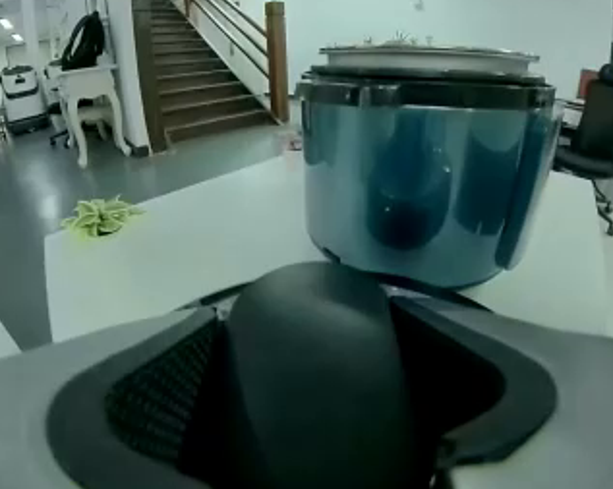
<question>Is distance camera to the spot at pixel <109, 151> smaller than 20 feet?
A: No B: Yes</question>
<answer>B: Yes</answer>
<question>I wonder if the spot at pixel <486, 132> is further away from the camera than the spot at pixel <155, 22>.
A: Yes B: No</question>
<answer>B: No</answer>
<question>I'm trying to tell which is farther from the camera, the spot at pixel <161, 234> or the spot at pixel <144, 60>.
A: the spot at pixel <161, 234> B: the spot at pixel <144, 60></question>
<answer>B: the spot at pixel <144, 60></answer>
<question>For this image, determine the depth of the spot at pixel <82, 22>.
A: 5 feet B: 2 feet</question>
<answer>A: 5 feet</answer>
